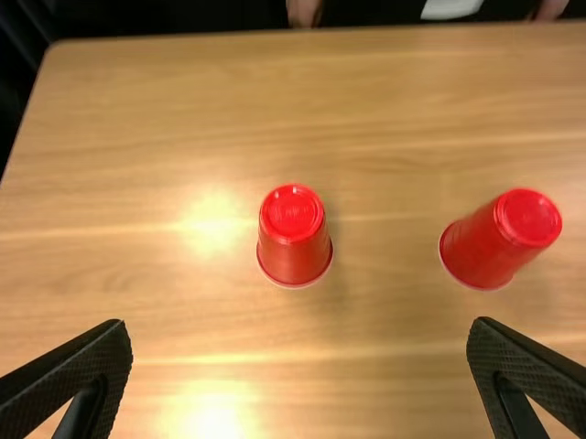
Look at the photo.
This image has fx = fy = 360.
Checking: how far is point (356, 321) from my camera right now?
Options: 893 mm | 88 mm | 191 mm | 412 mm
412 mm

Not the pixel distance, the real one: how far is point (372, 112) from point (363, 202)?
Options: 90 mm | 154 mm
154 mm

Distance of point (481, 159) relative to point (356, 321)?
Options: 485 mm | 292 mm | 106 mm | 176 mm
292 mm

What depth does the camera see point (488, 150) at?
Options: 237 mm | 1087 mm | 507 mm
507 mm

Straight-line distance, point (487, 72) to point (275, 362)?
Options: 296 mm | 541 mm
541 mm

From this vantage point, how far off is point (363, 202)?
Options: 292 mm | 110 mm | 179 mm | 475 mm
475 mm

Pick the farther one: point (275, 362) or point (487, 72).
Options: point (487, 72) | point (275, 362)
point (487, 72)

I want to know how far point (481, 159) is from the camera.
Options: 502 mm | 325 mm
502 mm

